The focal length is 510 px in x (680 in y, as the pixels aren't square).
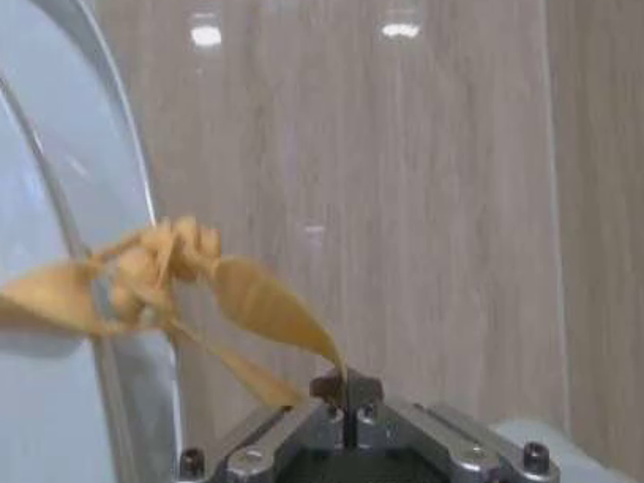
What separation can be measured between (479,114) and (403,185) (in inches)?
4.05

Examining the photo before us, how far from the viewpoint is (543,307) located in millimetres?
542

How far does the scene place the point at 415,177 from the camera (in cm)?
54.6

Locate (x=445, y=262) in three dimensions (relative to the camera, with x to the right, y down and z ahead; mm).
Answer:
(132, 16, 542)

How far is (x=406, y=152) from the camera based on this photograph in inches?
21.57

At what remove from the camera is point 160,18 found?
1.804ft

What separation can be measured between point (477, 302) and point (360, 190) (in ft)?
0.504

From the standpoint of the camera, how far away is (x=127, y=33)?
21.32 inches

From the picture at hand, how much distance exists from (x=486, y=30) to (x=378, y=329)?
0.275 metres

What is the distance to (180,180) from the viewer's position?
0.537m

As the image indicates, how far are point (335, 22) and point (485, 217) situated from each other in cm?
22.8

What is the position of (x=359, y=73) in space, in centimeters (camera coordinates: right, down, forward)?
(4.0, -13.8, 55.2)

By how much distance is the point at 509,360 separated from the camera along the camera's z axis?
540 millimetres

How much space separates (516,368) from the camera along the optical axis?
21.31 inches
